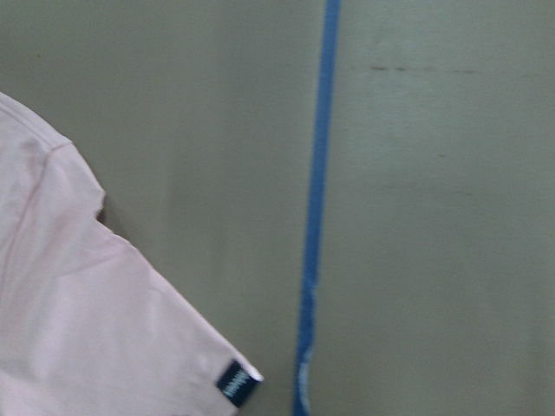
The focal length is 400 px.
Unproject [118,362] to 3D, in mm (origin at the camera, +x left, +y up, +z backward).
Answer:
(101, -99, -254)

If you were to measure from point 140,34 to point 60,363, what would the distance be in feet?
0.77

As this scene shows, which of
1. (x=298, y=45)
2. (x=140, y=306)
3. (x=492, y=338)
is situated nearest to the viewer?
(x=492, y=338)

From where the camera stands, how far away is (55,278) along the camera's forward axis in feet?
0.88

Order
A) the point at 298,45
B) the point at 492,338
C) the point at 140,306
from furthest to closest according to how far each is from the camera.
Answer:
the point at 298,45, the point at 140,306, the point at 492,338

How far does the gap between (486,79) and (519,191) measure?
77mm

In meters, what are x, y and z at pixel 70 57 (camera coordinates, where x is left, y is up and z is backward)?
(0.155, 0.111, -0.298)

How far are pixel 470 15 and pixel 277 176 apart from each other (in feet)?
0.56

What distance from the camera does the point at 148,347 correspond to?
0.25 m

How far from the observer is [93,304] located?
0.860 feet

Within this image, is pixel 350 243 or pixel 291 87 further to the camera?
pixel 291 87

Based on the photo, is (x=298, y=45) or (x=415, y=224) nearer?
(x=415, y=224)

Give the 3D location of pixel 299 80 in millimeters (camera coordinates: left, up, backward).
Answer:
(-14, 87, -275)

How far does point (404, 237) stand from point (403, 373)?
8.1cm

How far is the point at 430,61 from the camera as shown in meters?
0.27

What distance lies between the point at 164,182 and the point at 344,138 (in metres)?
0.12

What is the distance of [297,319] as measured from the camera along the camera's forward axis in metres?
0.25

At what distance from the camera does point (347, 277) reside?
9.78 inches

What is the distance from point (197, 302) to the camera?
25.6 centimetres

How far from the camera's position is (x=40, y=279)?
26.9 cm

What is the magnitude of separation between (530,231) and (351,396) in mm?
146

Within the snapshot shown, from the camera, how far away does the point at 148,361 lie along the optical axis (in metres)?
0.25
